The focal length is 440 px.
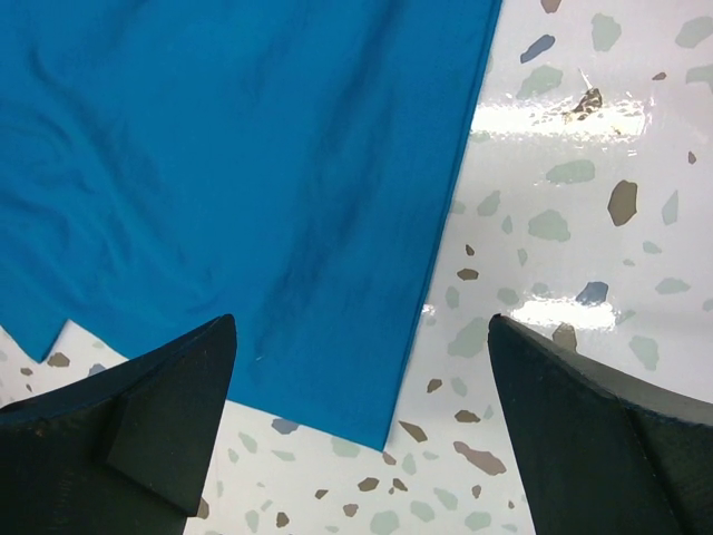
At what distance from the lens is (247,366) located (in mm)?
262

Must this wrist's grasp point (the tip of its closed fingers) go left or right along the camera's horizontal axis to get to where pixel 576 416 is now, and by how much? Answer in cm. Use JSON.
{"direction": "right", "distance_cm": 4.4}

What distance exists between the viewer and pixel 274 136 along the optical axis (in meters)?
0.229

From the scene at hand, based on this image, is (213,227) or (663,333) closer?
(663,333)

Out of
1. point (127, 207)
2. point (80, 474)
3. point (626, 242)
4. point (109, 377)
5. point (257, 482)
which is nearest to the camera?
point (80, 474)

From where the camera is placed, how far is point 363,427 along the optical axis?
0.254m

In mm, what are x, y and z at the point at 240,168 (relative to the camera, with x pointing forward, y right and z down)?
(237, -68, -57)

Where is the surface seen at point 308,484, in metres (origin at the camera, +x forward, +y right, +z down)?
(0.271, -0.036, 0.130)

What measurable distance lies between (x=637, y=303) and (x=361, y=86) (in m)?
0.170

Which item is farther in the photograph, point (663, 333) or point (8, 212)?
point (8, 212)

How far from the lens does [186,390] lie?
0.108m

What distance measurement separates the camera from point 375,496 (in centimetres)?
26.2

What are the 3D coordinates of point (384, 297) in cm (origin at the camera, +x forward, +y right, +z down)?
(23.5, 1.0, 1.2)

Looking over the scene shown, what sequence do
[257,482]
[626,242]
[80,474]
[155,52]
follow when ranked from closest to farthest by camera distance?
[80,474]
[626,242]
[155,52]
[257,482]

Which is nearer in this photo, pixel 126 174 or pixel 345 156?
pixel 345 156

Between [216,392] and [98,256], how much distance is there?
0.628 feet

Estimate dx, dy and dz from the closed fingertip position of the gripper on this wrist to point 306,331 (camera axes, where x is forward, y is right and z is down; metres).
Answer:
(0.099, -0.032, 0.014)

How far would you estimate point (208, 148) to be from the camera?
0.239 m

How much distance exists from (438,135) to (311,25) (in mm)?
83

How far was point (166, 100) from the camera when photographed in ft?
0.781

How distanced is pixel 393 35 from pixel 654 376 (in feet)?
0.682

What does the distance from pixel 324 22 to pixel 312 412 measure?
0.690 feet

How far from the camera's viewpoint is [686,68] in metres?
0.184

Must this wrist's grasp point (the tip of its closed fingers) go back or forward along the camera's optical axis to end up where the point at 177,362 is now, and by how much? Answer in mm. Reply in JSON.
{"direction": "back", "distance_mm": 46}

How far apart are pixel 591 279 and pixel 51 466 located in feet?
0.706

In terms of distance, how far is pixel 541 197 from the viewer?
0.681ft

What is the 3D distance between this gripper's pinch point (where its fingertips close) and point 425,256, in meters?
0.087
